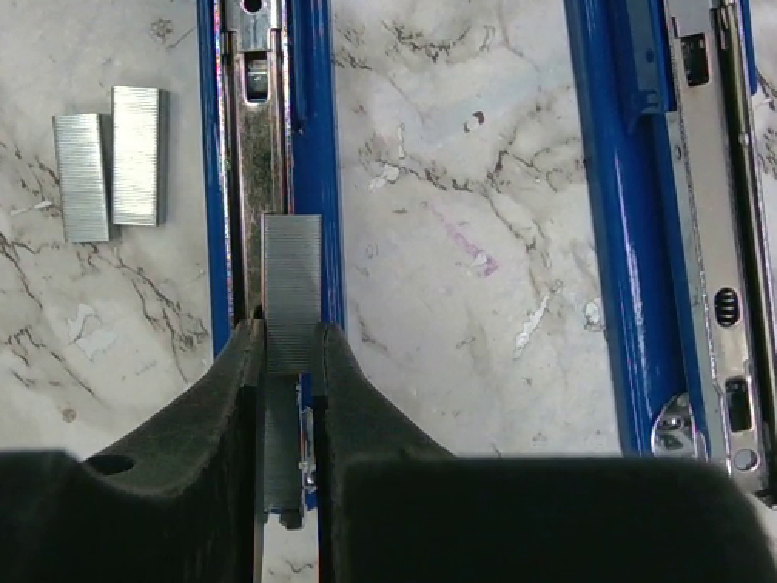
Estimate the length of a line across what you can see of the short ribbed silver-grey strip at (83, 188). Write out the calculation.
True span ≈ 3.3 cm
Edges: (76, 114), (88, 241)
Span in the image = √((88 - 76)² + (241 - 114)²) = 128 px
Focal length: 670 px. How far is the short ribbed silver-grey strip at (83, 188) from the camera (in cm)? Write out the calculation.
Distance = focal length × true span / span in the image = 670 × 3.3 / 128 = 17.3 cm
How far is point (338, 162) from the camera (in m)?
0.173
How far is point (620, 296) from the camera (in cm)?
17.1
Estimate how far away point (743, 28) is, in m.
0.140
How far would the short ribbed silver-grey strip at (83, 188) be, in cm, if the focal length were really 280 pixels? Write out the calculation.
Distance = focal length × true span / span in the image = 280 × 3.3 / 128 = 7.2 cm
